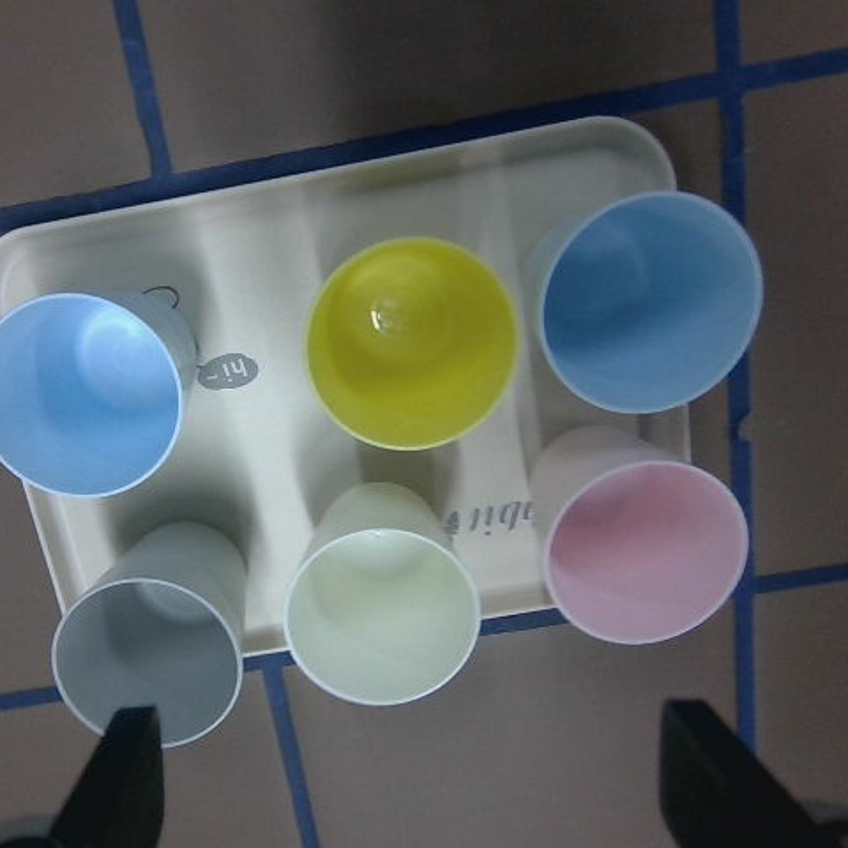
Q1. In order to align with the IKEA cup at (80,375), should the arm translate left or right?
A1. Left.

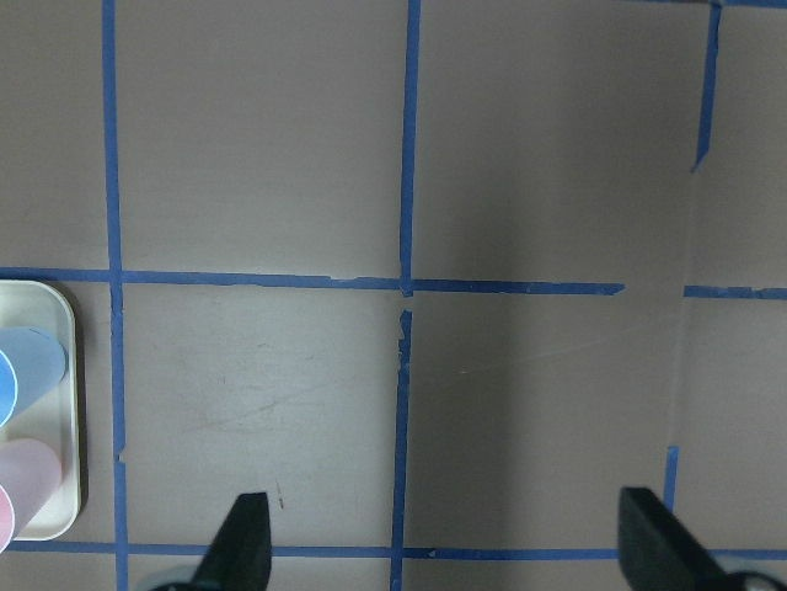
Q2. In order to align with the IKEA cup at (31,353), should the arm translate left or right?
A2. Left.

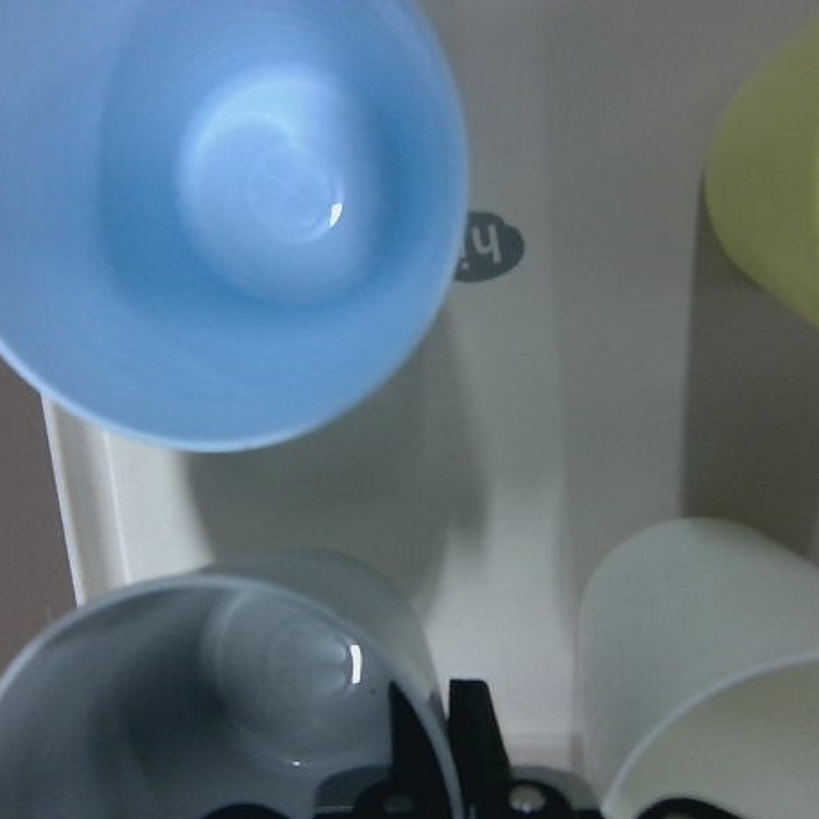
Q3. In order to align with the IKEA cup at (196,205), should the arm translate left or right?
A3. Left.

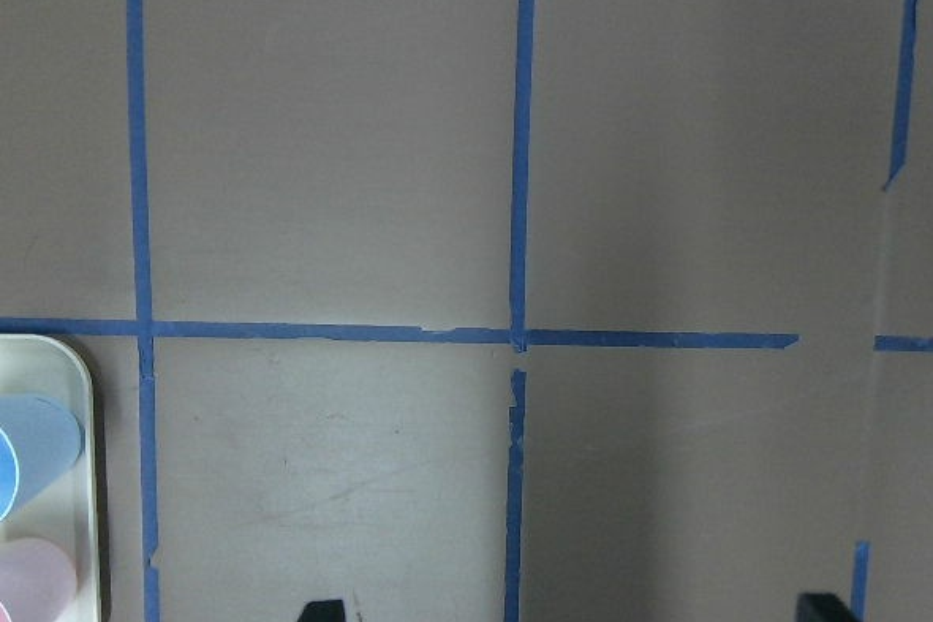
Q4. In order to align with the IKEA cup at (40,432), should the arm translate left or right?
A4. Left.

